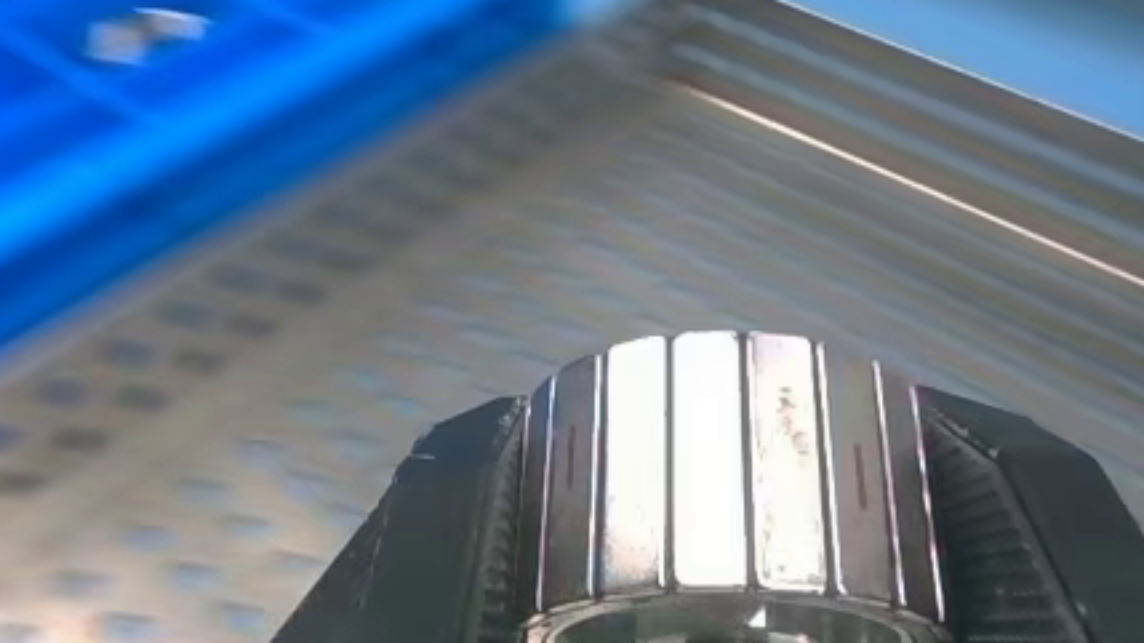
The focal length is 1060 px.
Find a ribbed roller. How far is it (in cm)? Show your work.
Position in the image: (734, 537)
Edge pixels: (525, 538), (926, 504)
Span in the image = sqrt((926 - 525)^2 + (538 - 504)^2) = 402 px
Real span: about 3.1 cm
Distance from the camera = focal length * real span / span in the image = 1060 * 3.1 / 402 = 8.2 cm
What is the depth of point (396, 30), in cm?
30.2
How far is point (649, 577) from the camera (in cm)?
7.4
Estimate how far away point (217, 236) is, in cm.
27.7
